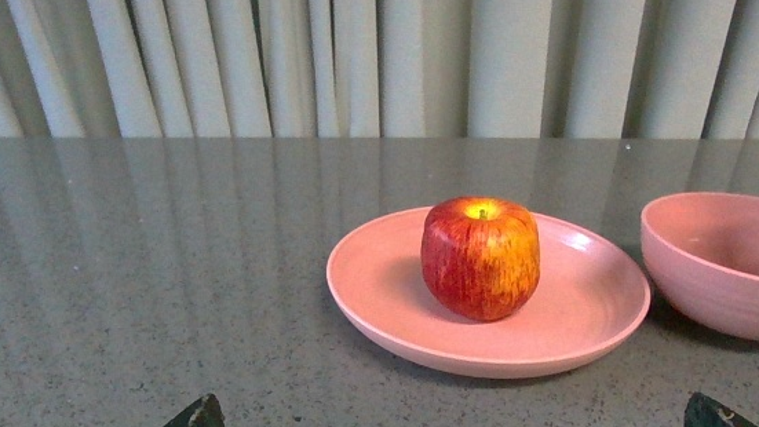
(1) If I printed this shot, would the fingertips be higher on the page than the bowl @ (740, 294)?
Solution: no
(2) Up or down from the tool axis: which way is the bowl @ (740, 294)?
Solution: down
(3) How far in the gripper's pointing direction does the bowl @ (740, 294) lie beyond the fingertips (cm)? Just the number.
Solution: 16.7
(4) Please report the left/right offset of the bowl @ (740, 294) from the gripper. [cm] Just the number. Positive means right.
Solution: +17.2
